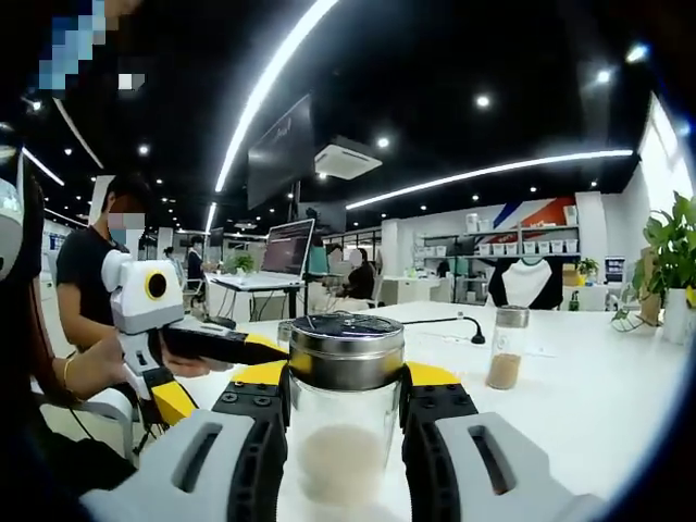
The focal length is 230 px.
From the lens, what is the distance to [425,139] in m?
3.126

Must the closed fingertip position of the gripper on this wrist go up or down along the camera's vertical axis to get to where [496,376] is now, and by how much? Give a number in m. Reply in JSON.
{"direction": "down", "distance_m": 0.117}

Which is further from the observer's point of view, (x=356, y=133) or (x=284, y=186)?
(x=356, y=133)

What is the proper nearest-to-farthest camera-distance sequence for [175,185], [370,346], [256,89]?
1. [370,346]
2. [256,89]
3. [175,185]

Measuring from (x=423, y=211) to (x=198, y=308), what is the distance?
18.363 ft

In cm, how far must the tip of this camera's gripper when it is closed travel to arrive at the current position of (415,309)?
91.6

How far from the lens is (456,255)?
139.55 inches

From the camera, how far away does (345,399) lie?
0.082 metres

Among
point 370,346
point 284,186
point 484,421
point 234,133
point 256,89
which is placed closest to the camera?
point 484,421

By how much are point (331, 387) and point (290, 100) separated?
3159 mm

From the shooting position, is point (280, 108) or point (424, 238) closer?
point (280, 108)

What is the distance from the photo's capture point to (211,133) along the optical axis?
107.60 inches

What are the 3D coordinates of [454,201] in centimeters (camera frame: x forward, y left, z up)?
(522.2, -274.2, 149.3)

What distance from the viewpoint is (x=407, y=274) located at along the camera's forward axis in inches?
169.60

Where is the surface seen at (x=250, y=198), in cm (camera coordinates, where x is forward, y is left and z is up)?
(110.7, 49.9, 32.8)

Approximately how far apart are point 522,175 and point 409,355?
508.8 cm

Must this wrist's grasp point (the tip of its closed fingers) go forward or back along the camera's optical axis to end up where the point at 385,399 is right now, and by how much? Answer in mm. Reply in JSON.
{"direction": "back", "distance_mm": 40}

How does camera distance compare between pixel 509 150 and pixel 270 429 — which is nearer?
pixel 270 429

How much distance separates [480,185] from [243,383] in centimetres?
561.2

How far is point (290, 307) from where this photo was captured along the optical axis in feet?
3.303

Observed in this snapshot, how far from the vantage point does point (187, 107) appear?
79.37 inches

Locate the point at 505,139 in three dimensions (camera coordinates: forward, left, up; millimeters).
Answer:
(2614, -2535, 1923)

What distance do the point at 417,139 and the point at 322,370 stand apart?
383.4 centimetres

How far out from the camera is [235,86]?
1.901 meters

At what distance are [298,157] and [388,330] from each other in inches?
31.82

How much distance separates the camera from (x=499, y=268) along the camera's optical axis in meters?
1.103

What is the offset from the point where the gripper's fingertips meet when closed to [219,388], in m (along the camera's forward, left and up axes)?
(0.129, 0.193, -0.129)
